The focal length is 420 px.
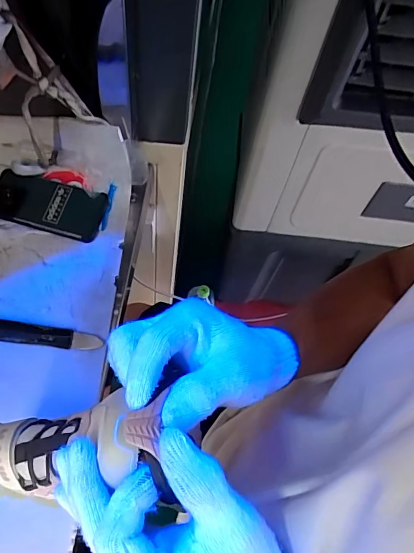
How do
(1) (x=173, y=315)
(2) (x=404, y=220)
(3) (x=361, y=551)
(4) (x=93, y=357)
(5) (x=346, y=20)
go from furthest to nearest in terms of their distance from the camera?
1. (2) (x=404, y=220)
2. (5) (x=346, y=20)
3. (4) (x=93, y=357)
4. (1) (x=173, y=315)
5. (3) (x=361, y=551)

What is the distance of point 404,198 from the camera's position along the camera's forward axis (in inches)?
32.27

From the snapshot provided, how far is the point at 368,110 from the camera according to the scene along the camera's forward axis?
0.666 metres

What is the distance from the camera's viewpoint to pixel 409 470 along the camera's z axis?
0.675 ft

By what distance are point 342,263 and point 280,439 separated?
0.722 m

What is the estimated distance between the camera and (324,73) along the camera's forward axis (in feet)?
2.027

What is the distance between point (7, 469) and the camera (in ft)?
0.974

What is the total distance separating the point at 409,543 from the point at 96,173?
52.7 centimetres

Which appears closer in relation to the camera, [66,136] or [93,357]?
[93,357]

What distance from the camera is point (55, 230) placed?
1.836 feet

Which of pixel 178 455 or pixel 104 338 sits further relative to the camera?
pixel 104 338

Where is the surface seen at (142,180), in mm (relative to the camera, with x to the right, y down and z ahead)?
(-97, -127, 588)

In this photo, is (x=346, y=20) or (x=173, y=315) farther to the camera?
(x=346, y=20)

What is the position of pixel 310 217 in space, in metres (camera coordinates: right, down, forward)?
(0.185, -0.103, 0.879)

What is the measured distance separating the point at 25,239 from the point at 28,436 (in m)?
0.325

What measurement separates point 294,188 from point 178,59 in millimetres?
338

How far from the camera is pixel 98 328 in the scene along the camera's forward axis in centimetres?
50.3

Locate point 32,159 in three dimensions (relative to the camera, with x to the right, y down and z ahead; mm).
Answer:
(-259, -165, 592)

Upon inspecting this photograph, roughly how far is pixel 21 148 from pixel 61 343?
1.017 feet

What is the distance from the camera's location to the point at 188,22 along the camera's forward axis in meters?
0.514

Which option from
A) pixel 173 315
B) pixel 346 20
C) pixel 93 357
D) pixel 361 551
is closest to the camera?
pixel 361 551

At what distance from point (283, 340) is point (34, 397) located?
0.292 metres

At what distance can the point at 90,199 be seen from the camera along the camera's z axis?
0.589 metres
